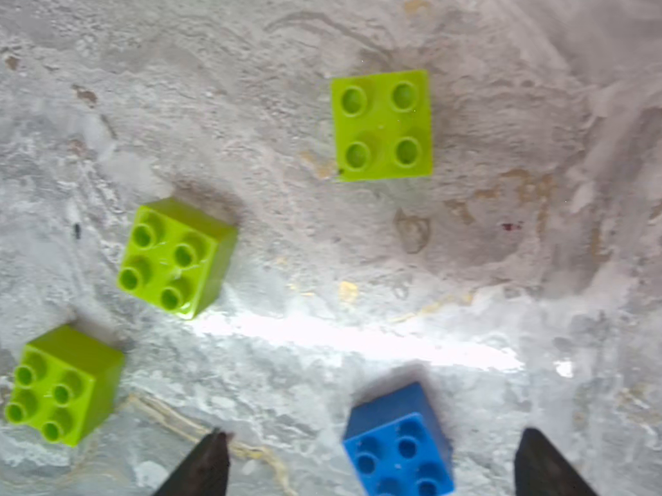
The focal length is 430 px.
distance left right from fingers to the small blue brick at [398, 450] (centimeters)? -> 1.1 centimeters right
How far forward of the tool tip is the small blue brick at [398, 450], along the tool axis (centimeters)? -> Roughly 3.9 centimeters
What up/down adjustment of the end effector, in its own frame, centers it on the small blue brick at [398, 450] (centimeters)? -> 5.1 centimeters down
